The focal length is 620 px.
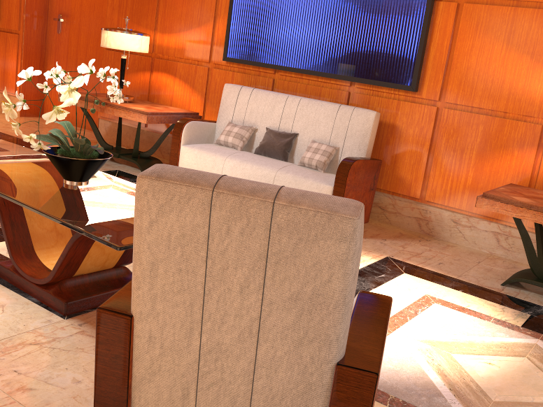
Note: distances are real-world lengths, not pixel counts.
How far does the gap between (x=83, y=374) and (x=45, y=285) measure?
0.71 m

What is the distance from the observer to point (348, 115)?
501cm

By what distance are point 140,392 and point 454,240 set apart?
376 centimetres

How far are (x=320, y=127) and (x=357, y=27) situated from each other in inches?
34.9

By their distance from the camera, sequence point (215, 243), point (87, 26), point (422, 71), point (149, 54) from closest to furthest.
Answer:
point (215, 243)
point (422, 71)
point (149, 54)
point (87, 26)

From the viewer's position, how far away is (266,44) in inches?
222

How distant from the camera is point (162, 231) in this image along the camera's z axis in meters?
1.49

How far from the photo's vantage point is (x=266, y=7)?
18.4ft

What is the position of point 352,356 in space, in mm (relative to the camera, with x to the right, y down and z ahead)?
(197, 374, 1517)

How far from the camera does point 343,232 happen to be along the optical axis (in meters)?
1.36

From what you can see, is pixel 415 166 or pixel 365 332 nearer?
pixel 365 332

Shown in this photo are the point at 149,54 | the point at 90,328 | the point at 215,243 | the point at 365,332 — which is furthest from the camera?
the point at 149,54

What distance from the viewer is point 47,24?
8083mm

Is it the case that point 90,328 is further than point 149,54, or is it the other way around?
point 149,54

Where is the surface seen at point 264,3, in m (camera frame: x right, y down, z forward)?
(-0.06, -1.83, 5.61)

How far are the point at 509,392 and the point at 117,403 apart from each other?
1759mm

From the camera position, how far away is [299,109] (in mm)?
5266

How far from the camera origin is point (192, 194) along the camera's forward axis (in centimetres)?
143

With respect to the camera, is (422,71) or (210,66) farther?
(210,66)

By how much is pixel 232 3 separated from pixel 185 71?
2.96 ft

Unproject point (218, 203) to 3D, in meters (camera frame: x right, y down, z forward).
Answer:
(-0.12, 0.00, 1.42)

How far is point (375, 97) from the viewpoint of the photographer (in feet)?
16.9

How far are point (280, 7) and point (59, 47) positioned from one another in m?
3.77
